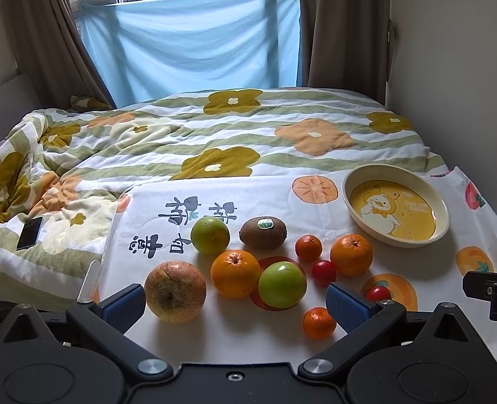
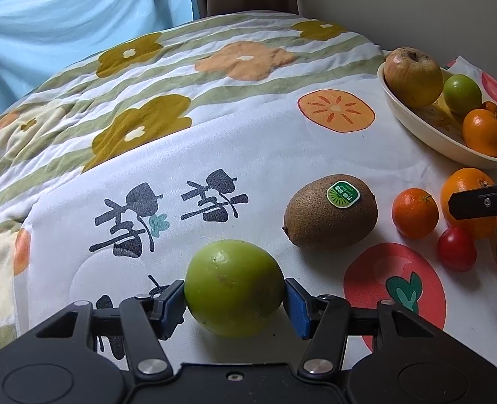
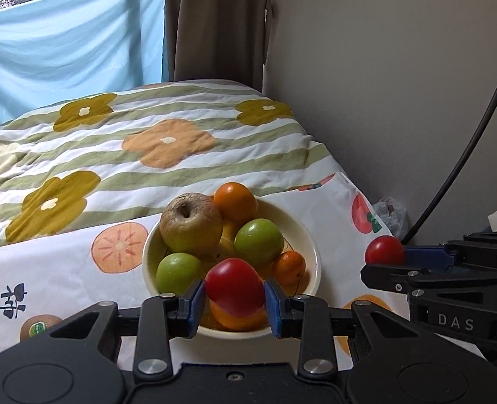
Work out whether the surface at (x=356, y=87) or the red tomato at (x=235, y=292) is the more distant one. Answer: The surface at (x=356, y=87).
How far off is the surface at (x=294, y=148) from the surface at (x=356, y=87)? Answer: 355 millimeters.
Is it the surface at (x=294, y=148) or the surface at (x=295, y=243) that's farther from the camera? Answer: The surface at (x=294, y=148).
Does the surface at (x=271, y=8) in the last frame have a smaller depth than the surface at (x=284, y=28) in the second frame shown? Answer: No.
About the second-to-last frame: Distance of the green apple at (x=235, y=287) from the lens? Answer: 117 millimeters.
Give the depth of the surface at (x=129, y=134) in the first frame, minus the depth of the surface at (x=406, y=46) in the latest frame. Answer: 429 millimeters.
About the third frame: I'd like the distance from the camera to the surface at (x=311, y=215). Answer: 411 millimeters.
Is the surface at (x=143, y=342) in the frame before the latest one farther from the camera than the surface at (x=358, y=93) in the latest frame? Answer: No.
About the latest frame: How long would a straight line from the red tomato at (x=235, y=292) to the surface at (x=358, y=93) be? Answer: 955 millimeters.
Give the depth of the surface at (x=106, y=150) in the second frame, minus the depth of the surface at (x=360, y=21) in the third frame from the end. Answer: -686 millimeters.
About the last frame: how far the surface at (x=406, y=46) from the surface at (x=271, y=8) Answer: 797 millimeters.
